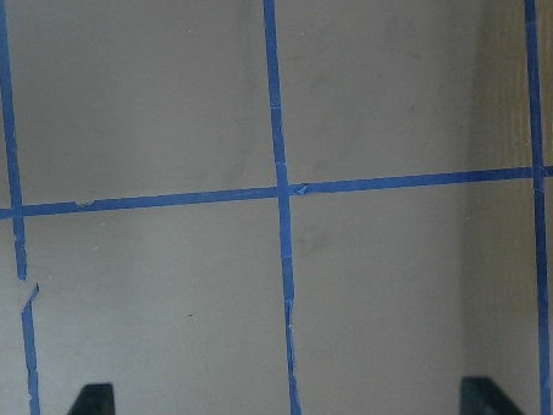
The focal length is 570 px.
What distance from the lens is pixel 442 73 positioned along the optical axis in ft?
1.722

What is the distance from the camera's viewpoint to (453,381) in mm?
550

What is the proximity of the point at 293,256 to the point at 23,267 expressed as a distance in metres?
0.250

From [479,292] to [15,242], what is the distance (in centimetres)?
43.3

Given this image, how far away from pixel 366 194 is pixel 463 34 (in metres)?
0.170

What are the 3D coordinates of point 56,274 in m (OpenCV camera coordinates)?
(-0.203, 0.062, 0.515)

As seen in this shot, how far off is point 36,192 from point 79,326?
5.16 inches

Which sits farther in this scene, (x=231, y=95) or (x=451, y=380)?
(x=451, y=380)

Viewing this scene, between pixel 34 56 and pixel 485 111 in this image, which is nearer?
pixel 34 56

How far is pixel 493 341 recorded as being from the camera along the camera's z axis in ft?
1.802

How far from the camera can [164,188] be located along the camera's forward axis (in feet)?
1.691

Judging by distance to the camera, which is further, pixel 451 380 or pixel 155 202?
pixel 451 380

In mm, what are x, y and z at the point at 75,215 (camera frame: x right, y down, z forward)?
(-185, 7, 512)

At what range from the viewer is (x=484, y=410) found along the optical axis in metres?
0.136

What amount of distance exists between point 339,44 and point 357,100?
5.3cm

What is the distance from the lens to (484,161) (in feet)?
1.754

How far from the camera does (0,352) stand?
517 millimetres

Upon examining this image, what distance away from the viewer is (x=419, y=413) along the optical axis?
0.550m

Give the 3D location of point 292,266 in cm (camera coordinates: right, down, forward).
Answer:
(1.4, 5.5, 53.0)

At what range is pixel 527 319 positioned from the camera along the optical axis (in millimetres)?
550

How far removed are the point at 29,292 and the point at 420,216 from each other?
1.209 ft
